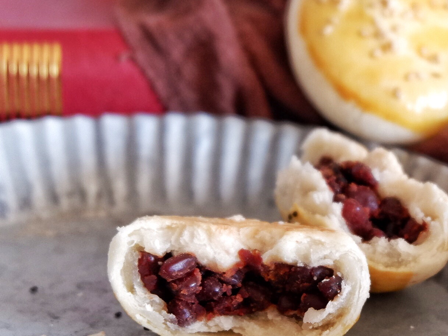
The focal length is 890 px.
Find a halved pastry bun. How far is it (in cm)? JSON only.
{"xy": [219, 259], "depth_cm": 20.5}
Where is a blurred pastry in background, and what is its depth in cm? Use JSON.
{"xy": [382, 45], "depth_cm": 26.7}
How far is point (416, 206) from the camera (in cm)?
22.7
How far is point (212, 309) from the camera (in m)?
0.208
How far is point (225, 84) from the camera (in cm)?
28.8
